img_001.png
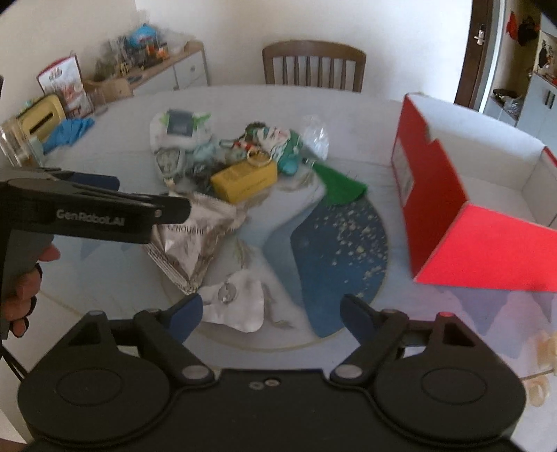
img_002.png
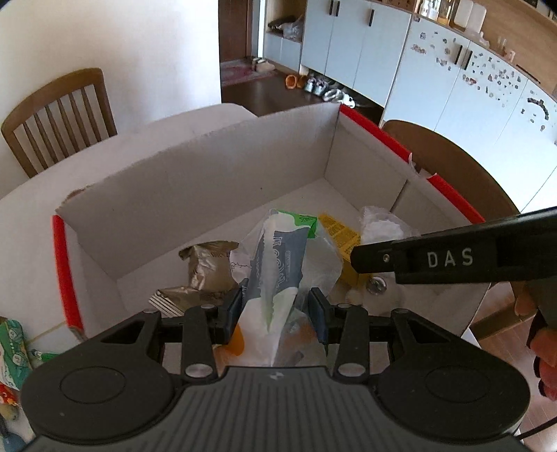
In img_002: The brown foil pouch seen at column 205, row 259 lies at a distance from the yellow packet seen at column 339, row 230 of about 4.8 in.
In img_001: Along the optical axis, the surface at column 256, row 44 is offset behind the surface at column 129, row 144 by 22.0 in.
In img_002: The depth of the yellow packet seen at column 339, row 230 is 9.2 in.
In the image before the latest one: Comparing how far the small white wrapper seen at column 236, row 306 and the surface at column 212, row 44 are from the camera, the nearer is the small white wrapper seen at column 236, row 306.
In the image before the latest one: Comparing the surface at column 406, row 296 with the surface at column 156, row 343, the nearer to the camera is the surface at column 156, row 343.
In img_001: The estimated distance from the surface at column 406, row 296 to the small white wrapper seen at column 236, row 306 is 6.2 in.
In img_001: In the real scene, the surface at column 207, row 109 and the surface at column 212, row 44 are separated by 34.6 in, point to point.
